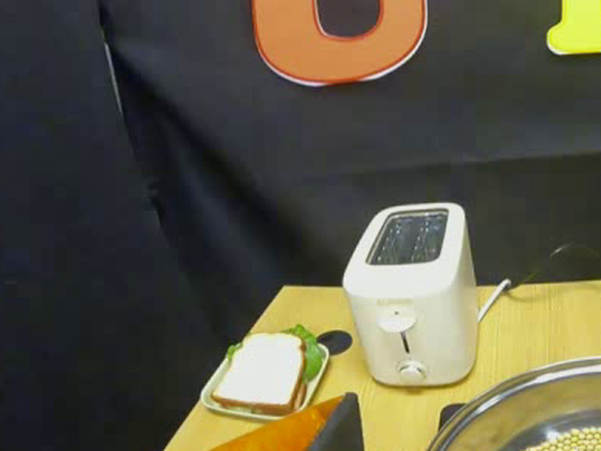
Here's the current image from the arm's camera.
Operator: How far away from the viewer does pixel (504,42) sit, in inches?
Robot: Its depth is about 22.9 in.
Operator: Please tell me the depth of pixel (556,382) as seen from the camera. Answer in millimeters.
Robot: Depth: 343 mm.
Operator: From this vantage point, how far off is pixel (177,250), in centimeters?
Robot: It's roughly 93.6 cm from the lens.
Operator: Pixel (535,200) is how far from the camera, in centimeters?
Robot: Depth: 66.5 cm.
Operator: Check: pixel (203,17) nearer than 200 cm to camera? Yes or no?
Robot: yes
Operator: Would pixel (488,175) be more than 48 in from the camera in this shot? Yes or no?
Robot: no
